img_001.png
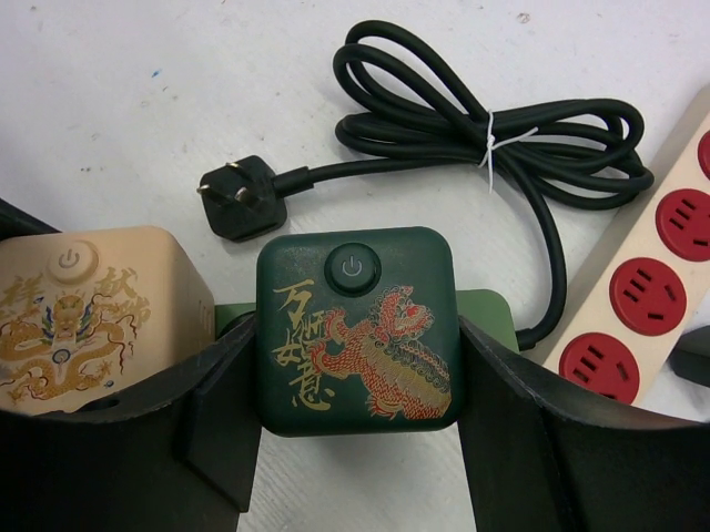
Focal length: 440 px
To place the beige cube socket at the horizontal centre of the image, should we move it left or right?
Right
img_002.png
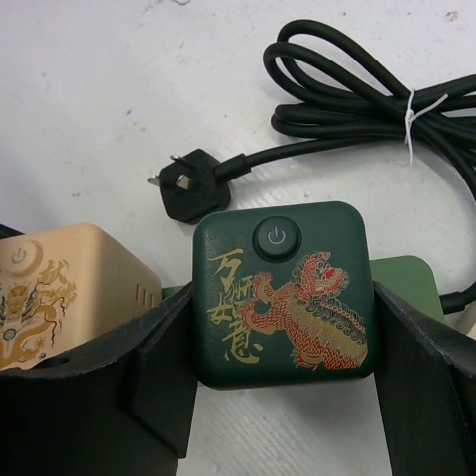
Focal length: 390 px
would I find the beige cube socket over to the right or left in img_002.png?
Left
